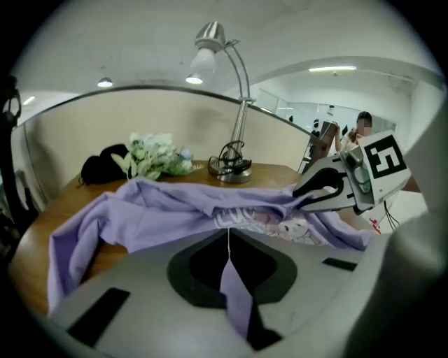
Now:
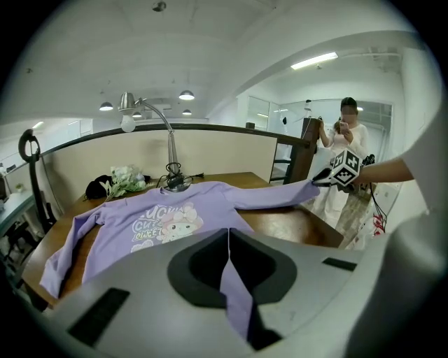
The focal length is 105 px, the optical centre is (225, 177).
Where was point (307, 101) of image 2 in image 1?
[330, 106]
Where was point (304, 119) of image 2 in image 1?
[324, 122]
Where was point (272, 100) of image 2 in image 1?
[281, 96]
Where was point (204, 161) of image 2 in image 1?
[251, 147]
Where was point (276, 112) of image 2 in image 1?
[283, 109]
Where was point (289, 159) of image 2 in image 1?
[309, 157]
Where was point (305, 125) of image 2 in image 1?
[324, 128]
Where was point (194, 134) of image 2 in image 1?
[249, 113]
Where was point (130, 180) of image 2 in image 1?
[171, 157]
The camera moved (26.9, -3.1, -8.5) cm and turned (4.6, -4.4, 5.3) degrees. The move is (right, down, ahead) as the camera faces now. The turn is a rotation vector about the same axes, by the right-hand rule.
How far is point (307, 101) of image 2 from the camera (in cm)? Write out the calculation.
Match in image 1: (330, 106)
Lens distortion: too large to triangulate
Estimated depth ≈ 77.6 cm
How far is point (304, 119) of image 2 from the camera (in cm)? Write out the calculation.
Match in image 1: (324, 122)
Lens distortion: too large to triangulate
Estimated depth ≈ 93.6 cm
